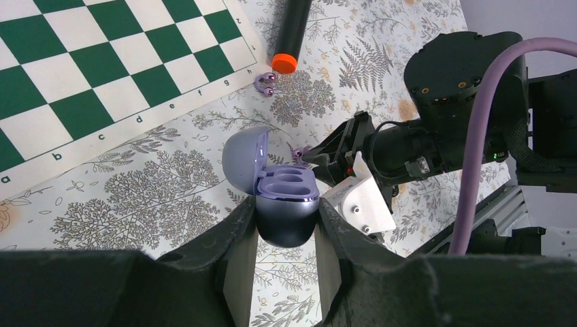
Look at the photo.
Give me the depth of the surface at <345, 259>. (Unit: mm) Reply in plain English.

About 70 mm.

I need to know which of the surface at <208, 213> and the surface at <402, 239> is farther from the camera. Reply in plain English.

Farther: the surface at <402, 239>

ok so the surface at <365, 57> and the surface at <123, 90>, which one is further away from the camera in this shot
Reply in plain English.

The surface at <365, 57> is the farther one.

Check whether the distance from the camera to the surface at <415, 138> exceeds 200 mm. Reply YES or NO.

YES

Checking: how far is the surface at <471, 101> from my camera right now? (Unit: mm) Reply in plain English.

Maybe 190 mm.

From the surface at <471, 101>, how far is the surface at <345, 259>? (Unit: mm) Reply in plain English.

Estimated: 173 mm.

